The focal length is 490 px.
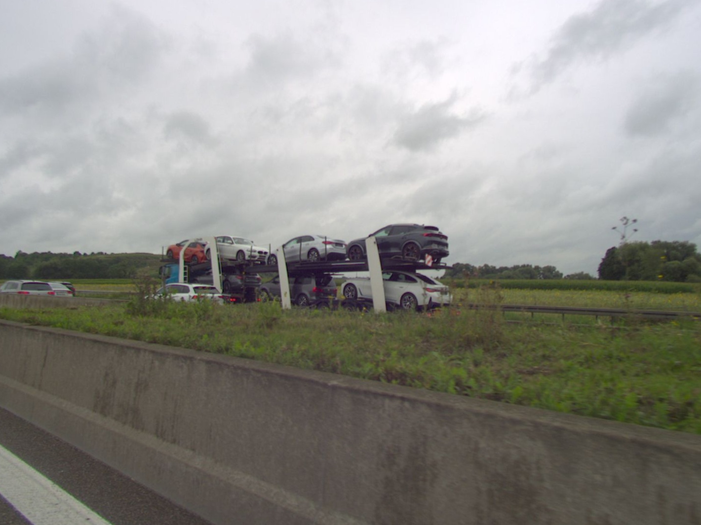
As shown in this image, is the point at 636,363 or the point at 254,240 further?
the point at 254,240

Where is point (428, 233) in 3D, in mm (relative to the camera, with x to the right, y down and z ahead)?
(2825, -1022, 18102)

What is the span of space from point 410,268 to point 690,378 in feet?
58.1

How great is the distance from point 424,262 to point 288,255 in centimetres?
693

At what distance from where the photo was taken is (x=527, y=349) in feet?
12.5

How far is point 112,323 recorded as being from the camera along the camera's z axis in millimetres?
6349

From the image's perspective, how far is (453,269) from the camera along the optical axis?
19479mm

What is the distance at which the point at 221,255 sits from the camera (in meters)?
25.2

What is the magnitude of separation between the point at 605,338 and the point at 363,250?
51.5ft

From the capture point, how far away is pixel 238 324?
5948 mm

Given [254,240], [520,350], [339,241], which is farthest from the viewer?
[254,240]

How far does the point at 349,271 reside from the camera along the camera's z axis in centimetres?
2283

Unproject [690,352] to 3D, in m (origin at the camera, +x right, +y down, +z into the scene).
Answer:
(2.34, 0.61, 3.49)

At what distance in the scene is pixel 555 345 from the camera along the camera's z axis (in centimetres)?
389

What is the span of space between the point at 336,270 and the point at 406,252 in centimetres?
550

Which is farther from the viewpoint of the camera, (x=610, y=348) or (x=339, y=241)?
(x=339, y=241)

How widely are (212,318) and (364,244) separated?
14.1 metres

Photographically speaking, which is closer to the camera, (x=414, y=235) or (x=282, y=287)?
(x=414, y=235)

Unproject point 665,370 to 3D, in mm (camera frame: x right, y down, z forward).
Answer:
(1869, 629, 3002)

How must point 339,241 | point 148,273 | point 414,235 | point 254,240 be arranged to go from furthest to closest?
point 254,240 → point 339,241 → point 414,235 → point 148,273

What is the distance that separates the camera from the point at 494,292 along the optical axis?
3.99 metres

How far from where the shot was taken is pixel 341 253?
2092 cm

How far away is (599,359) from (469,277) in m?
1.14
